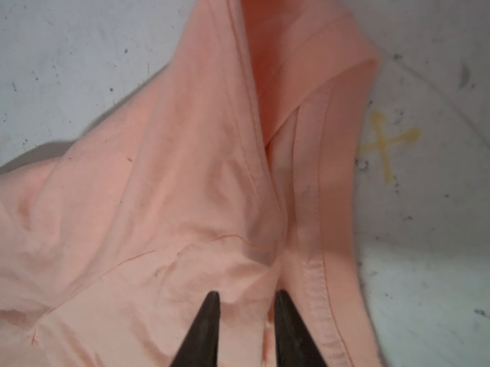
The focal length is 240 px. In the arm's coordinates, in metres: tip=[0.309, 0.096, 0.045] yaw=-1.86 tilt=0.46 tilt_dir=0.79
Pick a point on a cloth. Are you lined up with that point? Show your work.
Cloth: at (72, 256)
Going straight down, the gripper lands at: (257, 280)
Error right in the picture ≈ -0.129 m
Error up in the picture ≈ -0.021 m (as if seen from straight overhead; perspective puts the point's pixel above the landing spot)
Picture right, in the arm's axes = (cos(yaw), sin(yaw)) = (cos(-1.86), sin(-1.86)) = (-0.285, -0.958)
Picture up, in the arm's axes = (-sin(yaw), cos(yaw)) = (0.958, -0.285)
Move = error right × picture right + error up × picture up = -0.129 × (-0.285, -0.958) + (-0.021) × (0.958, -0.285) = (0.017, 0.130) m
New position = tip + move = (0.309, 0.096) + (0.017, 0.130) = (0.326, 0.226) m
Distance to move = √(0.017² + 0.130²) = 0.131 m
Lined up (within 0.02 m)? 0.131 ≥ 0.02, so no
